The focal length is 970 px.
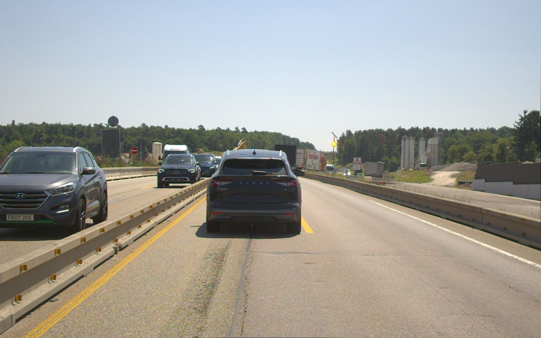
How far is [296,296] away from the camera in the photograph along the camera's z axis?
10402 mm

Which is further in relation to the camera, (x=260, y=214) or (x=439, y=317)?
(x=260, y=214)

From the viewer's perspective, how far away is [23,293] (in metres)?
8.78

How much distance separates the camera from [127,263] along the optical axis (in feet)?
43.4

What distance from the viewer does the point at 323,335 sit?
321 inches

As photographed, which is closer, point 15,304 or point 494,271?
point 15,304

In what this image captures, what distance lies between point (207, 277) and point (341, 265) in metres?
2.50

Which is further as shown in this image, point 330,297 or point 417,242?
point 417,242

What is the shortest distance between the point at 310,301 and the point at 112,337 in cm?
267

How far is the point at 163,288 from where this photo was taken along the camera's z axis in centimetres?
1086

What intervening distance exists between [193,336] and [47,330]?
4.24 feet

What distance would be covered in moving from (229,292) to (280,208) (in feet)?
21.2

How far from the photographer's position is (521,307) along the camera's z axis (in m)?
9.92

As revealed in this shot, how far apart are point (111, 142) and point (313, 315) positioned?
198 ft

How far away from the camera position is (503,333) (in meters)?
8.42

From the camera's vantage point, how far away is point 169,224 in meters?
20.6

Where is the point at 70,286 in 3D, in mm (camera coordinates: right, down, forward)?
(-2145, 1305, 10446)

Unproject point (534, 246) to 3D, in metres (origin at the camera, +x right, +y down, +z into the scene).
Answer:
(4.88, 1.47, 17.70)

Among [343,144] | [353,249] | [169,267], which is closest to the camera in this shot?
[169,267]

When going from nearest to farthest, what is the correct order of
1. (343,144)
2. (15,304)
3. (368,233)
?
(15,304) < (368,233) < (343,144)

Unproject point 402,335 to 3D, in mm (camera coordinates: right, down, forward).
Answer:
(1130, 1428, 8158)

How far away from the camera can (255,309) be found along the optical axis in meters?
9.55

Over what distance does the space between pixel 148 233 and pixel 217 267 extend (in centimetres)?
445
